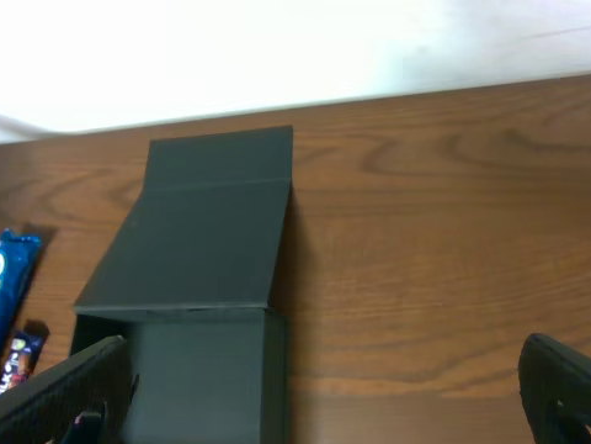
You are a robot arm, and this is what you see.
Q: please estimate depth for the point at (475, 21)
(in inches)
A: approx. 16.3in
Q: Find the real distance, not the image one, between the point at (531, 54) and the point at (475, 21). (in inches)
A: approx. 3.6in
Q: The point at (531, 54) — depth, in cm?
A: approx. 44.9cm
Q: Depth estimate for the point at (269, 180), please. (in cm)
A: approx. 49.6cm
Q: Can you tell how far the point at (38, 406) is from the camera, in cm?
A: approx. 7.0cm
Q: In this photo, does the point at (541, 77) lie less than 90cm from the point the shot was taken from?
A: yes
